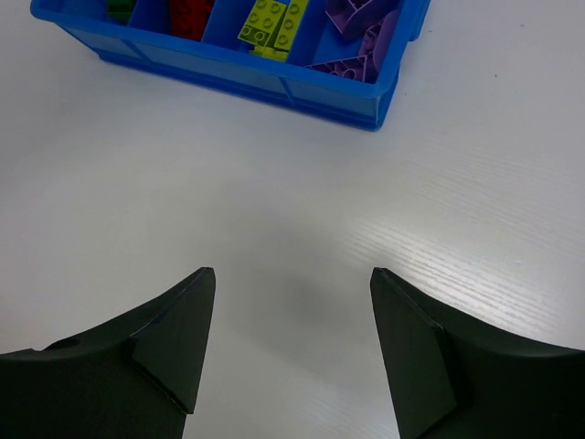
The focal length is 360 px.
how far the surface at (8, 170) from the surface at (453, 263)
(Unit: cm)
Answer: 50.4 cm
how far the surface at (354, 113) from the surface at (430, 174)
(Unit: cm)
Answer: 8.7 cm
how far the surface at (377, 282) from the surface at (514, 268)
(Unit: cm)
Answer: 21.6 cm
Is the surface at (143, 216) out past 20 cm from the camera? (Y/N)
Answer: Y
What's the depth of the surface at (377, 282) in this frame (cm)?
Answer: Roughly 14.0 cm from the viewpoint.
Camera-to-surface at (453, 263) range (cm)?
Answer: About 30.7 cm from the camera.
